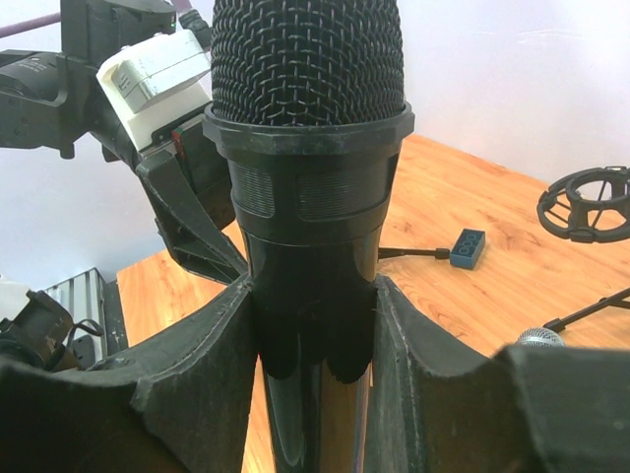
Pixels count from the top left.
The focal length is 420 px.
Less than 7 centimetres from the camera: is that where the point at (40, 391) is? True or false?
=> true
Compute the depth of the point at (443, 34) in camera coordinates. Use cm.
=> 76.0
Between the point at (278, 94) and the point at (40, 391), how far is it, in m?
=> 0.074
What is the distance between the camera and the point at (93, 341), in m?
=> 0.656
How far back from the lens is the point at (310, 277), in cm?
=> 11.2
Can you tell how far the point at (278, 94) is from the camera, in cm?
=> 9.2
